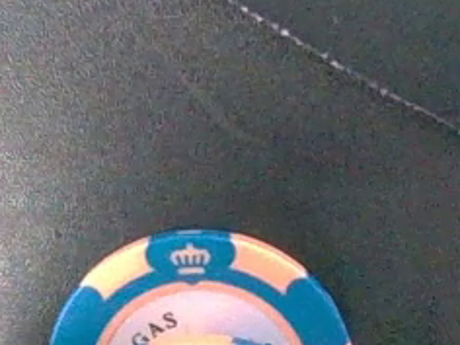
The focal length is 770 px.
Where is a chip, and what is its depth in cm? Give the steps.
Pixel: (178, 281)
Endpoints: (58, 323), (342, 318)
Apparent size = √((342 − 58)² + (323 − 318)²) = 284 px
Physical size ≈ 3.6 cm
Depth = focal length × physical size / apparent size = 770 × 3.6 / 284 = 9.8 cm
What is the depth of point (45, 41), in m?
0.092
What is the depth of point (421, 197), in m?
0.093
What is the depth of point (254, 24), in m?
0.090
